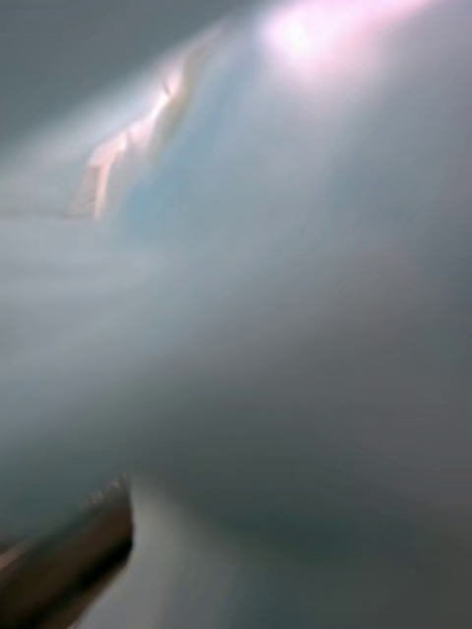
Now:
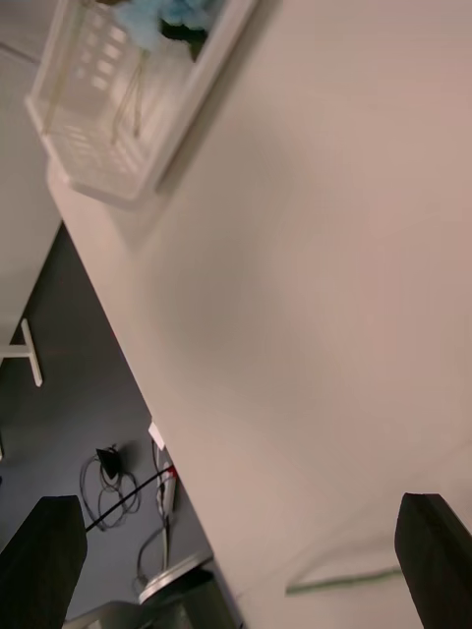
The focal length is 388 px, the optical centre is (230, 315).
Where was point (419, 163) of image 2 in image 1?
out of view
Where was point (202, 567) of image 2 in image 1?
out of view
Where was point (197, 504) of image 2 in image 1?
out of view
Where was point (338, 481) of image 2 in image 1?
out of view
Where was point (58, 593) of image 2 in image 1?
on the gripper
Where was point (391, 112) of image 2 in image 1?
out of view
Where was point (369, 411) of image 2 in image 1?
out of view
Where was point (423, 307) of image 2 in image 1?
out of view
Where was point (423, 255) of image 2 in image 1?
out of view
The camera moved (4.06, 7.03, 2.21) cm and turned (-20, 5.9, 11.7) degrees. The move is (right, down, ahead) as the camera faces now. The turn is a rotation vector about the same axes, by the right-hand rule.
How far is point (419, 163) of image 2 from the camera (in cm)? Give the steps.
In image 1: out of view, so can't triangulate
Depth ≈ 30.6 cm
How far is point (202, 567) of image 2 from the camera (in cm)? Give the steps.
In image 1: out of view, so can't triangulate
Depth ≈ 64.2 cm
